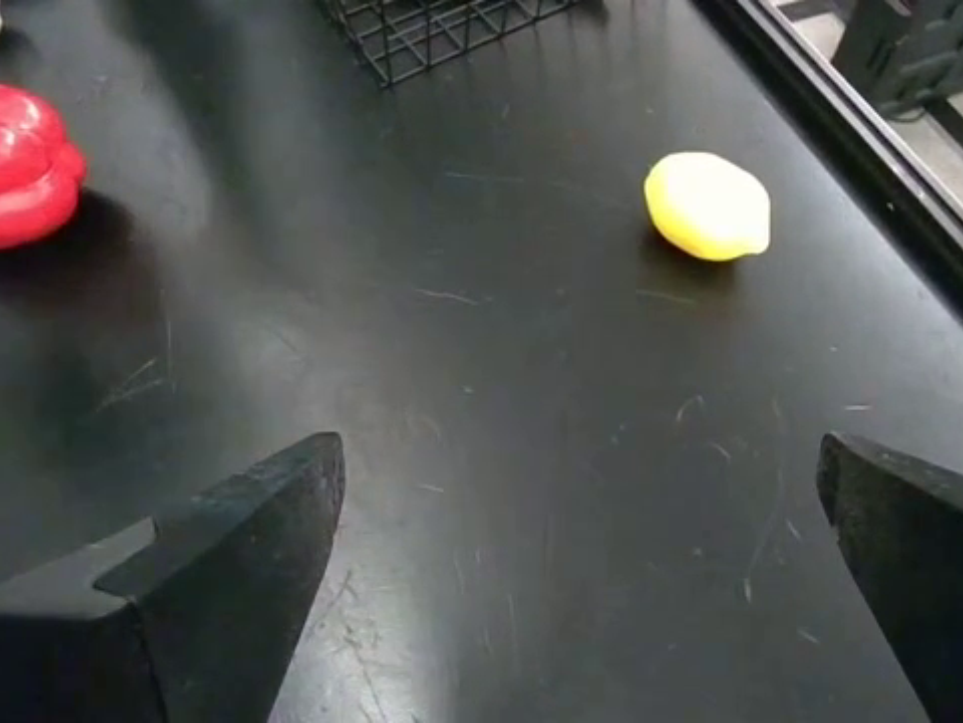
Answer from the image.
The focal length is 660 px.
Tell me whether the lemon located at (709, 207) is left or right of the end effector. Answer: Right.
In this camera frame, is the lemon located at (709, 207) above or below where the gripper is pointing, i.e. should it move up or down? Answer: Up.
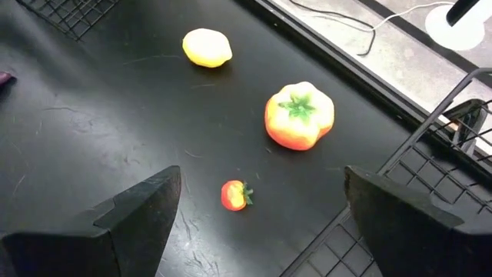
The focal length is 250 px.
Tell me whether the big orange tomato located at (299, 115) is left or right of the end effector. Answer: Right.
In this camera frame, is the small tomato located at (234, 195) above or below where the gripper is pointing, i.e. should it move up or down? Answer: Down.
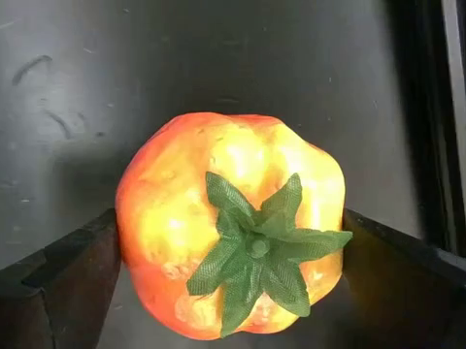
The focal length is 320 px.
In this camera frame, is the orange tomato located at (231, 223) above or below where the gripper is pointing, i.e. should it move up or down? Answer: Up.
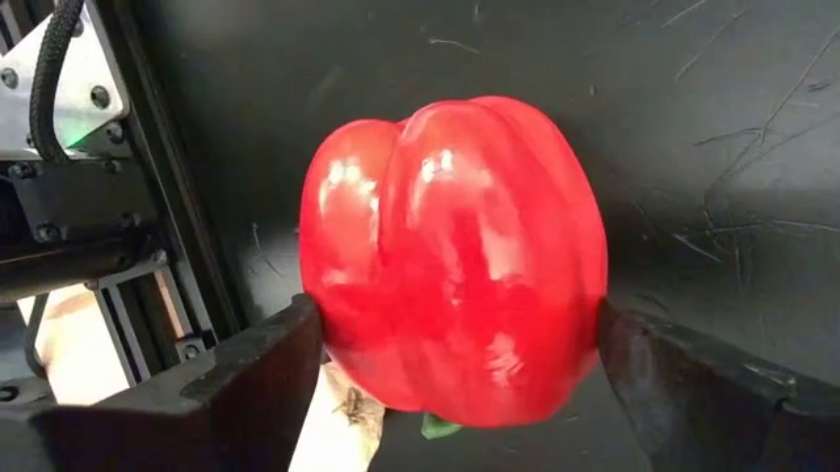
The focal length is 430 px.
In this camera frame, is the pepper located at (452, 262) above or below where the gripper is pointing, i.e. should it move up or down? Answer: Up.
